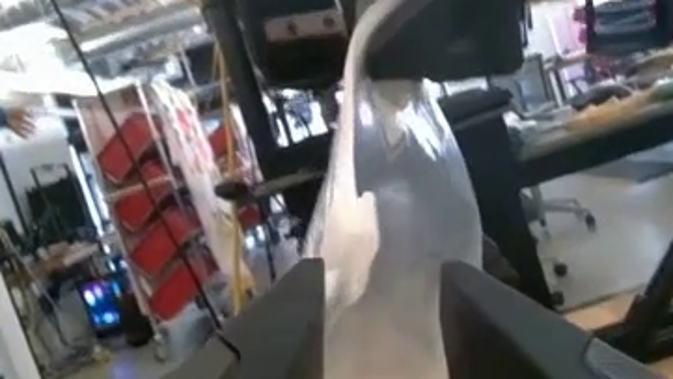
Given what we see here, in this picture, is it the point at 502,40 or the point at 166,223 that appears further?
the point at 166,223

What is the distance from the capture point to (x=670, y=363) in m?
0.591

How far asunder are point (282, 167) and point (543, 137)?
1.404 feet

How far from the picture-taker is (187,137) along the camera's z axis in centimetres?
370.7

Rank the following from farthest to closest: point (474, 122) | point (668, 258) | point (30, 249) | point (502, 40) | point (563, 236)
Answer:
point (30, 249) → point (563, 236) → point (474, 122) → point (668, 258) → point (502, 40)

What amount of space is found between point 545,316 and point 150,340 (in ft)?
14.472

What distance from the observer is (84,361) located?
413.4 centimetres

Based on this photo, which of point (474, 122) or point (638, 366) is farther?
point (474, 122)

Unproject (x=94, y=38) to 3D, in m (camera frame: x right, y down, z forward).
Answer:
(-1.987, -1.238, 4.915)

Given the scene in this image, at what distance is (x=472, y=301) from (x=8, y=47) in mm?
5304

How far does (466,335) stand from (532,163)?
2.939 ft

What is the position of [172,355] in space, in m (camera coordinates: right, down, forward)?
(-1.057, 1.068, 3.882)

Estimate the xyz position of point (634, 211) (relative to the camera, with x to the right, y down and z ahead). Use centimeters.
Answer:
(179.5, 13.4, 362.9)

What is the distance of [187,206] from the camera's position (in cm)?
375.1

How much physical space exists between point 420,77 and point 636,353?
52.1 cm

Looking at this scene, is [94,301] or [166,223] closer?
[166,223]

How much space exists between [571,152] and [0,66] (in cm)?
480.1

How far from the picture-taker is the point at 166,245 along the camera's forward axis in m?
3.838

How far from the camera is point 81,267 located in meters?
4.255

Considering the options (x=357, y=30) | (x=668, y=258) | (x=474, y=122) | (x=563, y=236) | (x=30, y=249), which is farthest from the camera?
(x=30, y=249)

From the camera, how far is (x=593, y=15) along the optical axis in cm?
24.0

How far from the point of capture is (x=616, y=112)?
97.2 cm

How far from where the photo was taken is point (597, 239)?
3339 millimetres
